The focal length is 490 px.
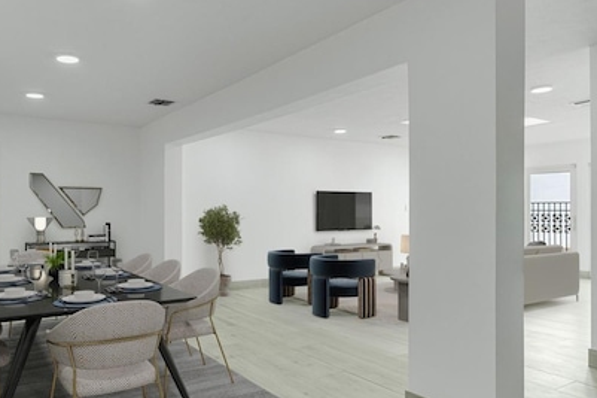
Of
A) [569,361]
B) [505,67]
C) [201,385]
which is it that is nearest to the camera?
[505,67]

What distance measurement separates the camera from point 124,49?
3.80 meters

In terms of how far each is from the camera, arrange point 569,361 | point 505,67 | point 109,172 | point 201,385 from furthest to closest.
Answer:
point 109,172, point 569,361, point 201,385, point 505,67

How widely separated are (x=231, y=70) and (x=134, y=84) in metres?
1.11

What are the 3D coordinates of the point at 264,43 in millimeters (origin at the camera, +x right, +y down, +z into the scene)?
(-281, -1211, 3815)

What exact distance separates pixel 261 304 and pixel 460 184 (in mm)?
4212

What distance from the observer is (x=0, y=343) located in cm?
276

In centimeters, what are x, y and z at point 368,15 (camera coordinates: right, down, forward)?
(45, -122, 335)

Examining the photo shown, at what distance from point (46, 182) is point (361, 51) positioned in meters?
5.05

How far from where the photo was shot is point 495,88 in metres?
2.70

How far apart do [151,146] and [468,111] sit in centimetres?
520

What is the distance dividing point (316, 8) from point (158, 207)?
4304 mm

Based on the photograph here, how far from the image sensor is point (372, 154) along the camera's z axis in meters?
9.92

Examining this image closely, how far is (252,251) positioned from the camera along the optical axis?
26.3ft

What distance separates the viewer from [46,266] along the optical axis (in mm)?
3536

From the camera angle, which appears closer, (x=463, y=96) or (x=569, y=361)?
(x=463, y=96)

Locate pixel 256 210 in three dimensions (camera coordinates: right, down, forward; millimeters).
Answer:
(-723, 202, 8110)

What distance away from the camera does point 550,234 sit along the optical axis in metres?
10.2

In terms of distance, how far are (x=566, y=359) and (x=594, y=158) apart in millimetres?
1706

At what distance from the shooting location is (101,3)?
2.96m

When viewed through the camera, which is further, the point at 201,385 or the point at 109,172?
the point at 109,172

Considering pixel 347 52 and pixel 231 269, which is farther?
pixel 231 269

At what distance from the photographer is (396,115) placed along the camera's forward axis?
22.9ft
